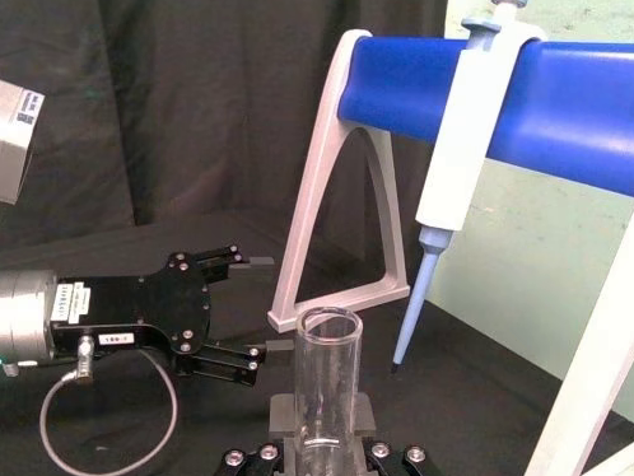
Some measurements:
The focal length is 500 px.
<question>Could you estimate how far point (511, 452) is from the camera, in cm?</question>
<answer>Roughly 37.7 cm.</answer>
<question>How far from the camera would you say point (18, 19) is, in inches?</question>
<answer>Roughly 22.6 in.</answer>
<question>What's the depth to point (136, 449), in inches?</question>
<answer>Roughly 13.8 in.</answer>
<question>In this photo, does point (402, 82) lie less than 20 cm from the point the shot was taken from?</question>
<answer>No.</answer>
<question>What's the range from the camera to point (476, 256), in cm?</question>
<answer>Roughly 88.4 cm.</answer>
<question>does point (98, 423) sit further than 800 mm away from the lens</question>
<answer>No.</answer>
